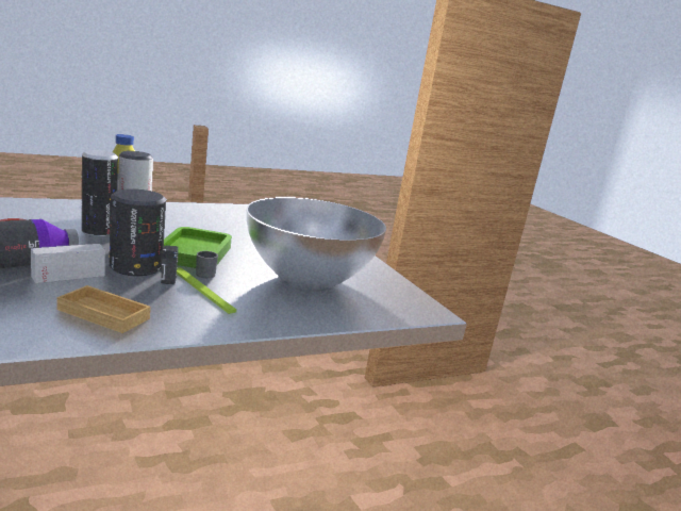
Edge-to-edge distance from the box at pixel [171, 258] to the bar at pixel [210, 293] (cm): 0.9
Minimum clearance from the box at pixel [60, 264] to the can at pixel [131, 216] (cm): 1.4
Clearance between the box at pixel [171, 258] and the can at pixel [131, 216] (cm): 1.6
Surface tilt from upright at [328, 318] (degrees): 90
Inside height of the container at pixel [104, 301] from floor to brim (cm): 1.4
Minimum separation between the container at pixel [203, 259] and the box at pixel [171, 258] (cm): 3.2
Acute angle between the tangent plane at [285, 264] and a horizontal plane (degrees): 57
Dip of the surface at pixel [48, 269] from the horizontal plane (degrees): 90
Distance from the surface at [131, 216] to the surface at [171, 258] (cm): 7.7
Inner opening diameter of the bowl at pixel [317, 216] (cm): 20.8
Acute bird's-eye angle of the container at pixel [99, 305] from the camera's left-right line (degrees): 21
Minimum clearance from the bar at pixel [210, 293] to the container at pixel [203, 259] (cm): 1.2
